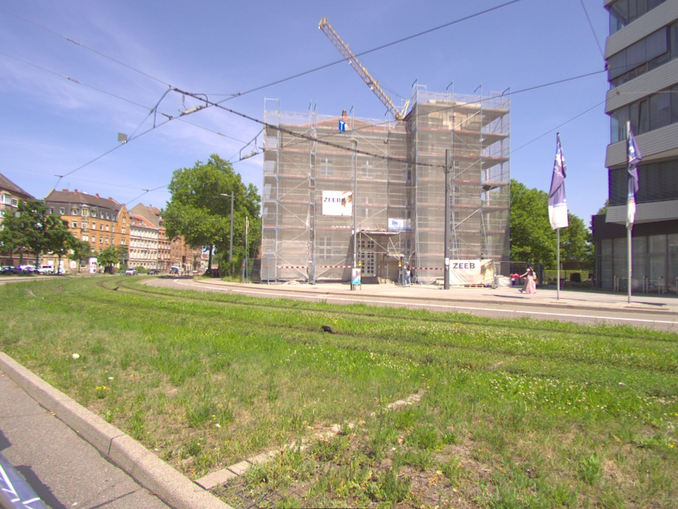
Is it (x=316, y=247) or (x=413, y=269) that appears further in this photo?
(x=316, y=247)

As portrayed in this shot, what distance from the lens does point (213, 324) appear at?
1080 cm

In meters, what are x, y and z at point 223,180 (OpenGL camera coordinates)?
(-15.81, 9.93, -57.68)

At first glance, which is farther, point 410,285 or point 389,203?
point 389,203

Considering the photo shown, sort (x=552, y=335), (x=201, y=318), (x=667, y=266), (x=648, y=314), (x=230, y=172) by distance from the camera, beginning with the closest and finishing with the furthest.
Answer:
1. (x=552, y=335)
2. (x=201, y=318)
3. (x=648, y=314)
4. (x=667, y=266)
5. (x=230, y=172)

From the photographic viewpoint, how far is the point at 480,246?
36643 mm

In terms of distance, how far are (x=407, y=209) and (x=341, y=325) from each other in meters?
26.3

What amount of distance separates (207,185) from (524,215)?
44583 mm

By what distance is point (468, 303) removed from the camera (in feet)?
58.2

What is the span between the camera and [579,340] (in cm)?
830

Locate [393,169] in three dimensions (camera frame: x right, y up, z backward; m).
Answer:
(4.80, 7.23, -37.08)

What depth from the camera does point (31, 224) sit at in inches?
2303

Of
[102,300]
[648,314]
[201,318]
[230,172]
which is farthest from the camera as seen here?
[230,172]

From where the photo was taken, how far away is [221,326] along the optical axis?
400 inches

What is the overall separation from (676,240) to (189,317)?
99.2 feet

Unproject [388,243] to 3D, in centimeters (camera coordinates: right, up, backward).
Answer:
(406, 90, -3487)

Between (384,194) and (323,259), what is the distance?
297 inches

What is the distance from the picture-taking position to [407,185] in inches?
1406

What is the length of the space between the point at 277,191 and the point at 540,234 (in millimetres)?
41613

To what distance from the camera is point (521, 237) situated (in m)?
60.3

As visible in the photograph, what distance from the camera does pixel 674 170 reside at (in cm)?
2624

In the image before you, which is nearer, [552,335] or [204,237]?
[552,335]

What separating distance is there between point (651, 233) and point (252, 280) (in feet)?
97.2
